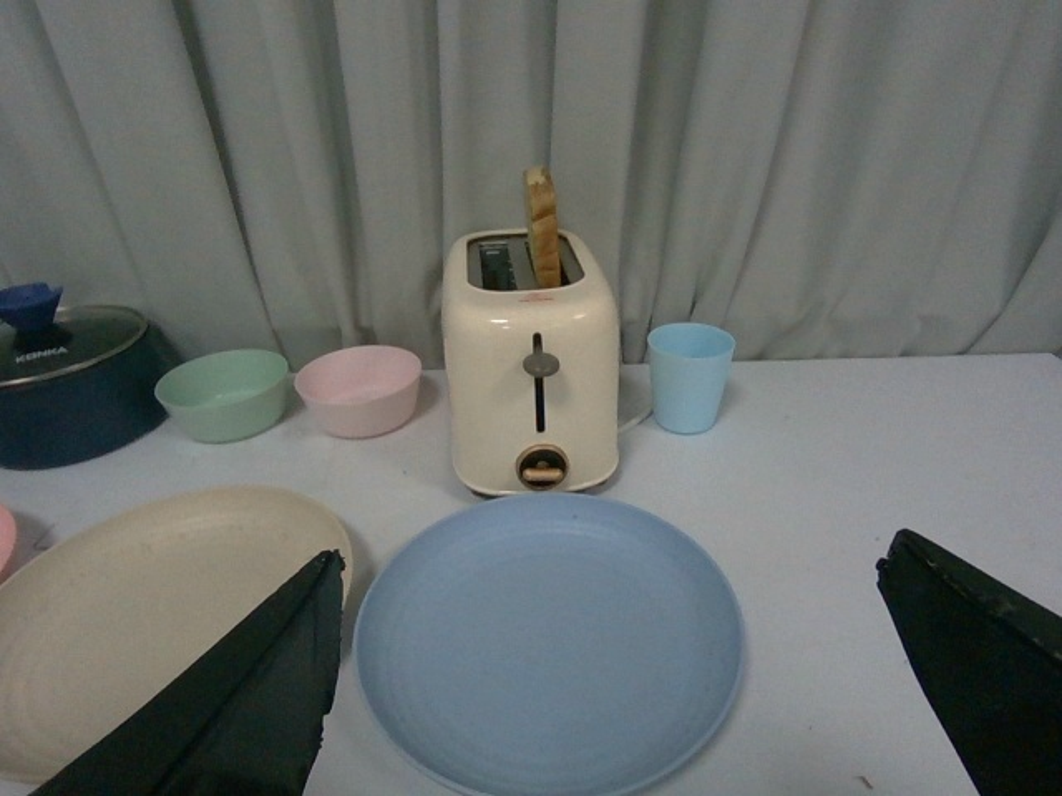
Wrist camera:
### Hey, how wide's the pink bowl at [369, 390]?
11.1 centimetres

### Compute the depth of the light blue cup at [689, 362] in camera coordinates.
55.7 centimetres

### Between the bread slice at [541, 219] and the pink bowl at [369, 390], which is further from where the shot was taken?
The pink bowl

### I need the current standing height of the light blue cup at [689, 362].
8.1 centimetres

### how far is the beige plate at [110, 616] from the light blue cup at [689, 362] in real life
46.1 centimetres

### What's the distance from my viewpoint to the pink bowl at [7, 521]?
49.7 centimetres

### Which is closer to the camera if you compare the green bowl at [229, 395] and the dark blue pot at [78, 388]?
The dark blue pot

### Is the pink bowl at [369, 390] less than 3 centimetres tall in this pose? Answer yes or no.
No

